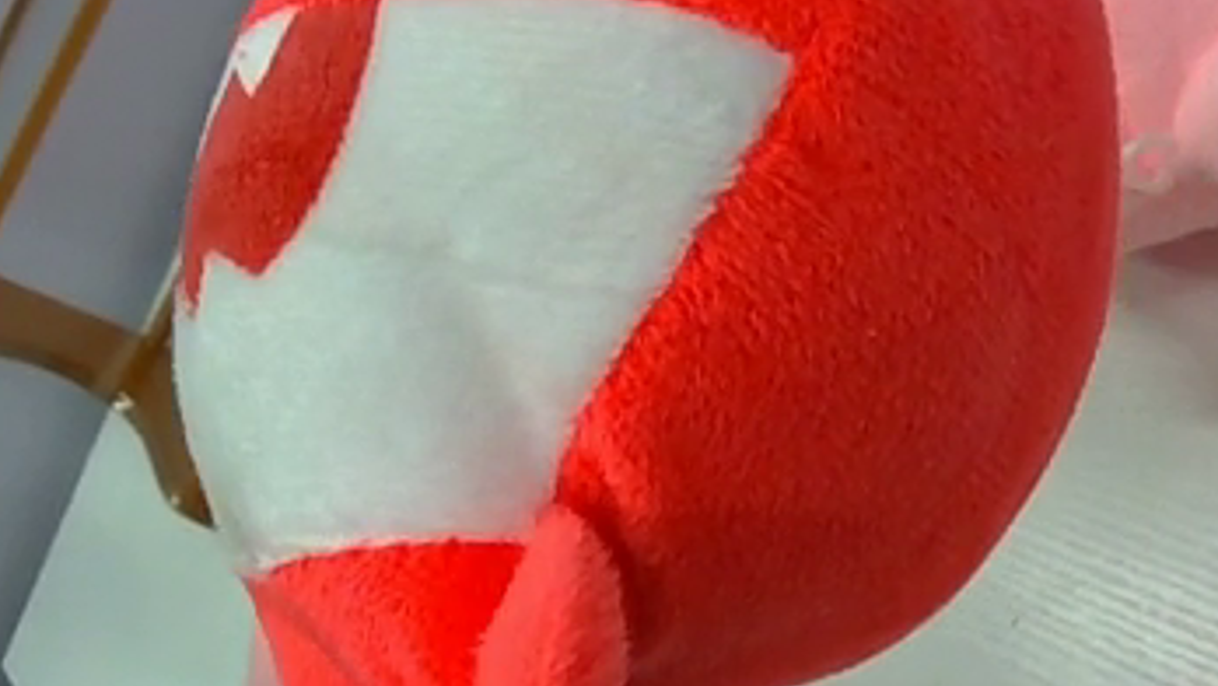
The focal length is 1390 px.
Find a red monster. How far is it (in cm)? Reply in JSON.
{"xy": [652, 229], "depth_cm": 10.7}
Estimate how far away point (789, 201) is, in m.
0.107
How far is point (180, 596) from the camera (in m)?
0.694
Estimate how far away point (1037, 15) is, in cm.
11.5
